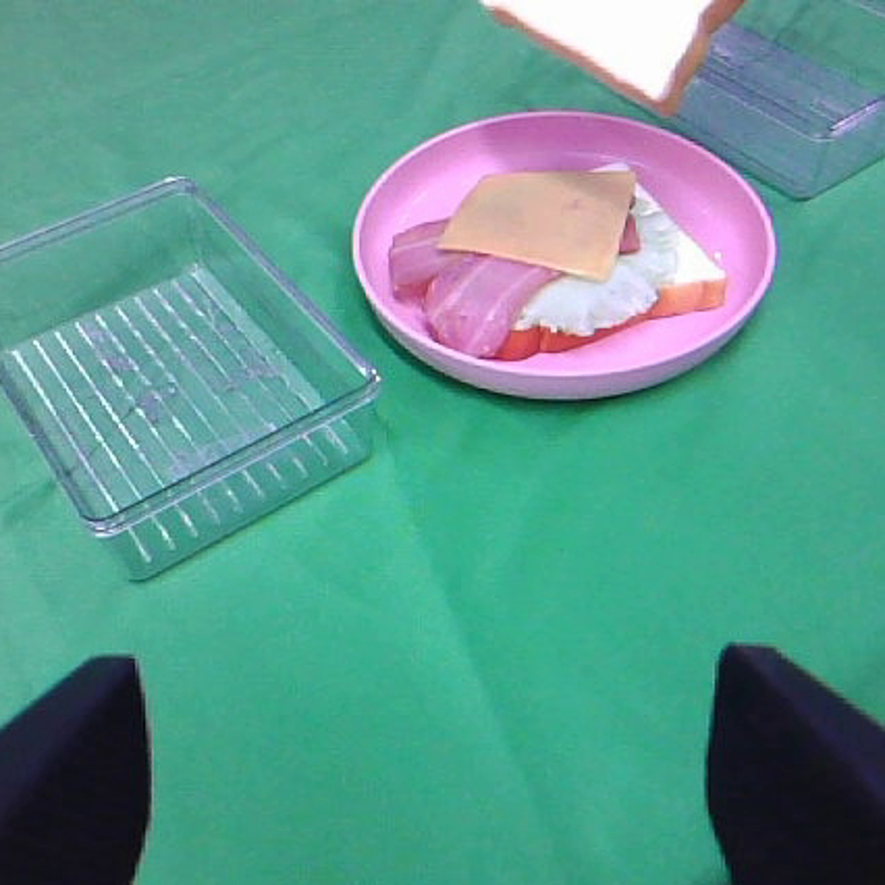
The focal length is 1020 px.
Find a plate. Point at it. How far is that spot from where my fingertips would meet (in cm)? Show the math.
Where the fingertips would meet: pixel (423, 722), depth ≈ 12.1 cm
Plate: pixel (703, 192), depth ≈ 55.3 cm
Ahead = object depth - fingertip depth = 55.3 - 12.1 = 43.2 cm
Right of the fingertips ≈ 15.0 cm
Down from the fingertips ≈ -17.2 cm
Total distance = √(ahead² + right² + down²) = √(43.2² + 15.0² + (-17.2)²) = 48.9 cm
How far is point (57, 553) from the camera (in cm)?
43.9
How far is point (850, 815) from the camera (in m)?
0.09
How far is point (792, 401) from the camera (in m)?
0.48
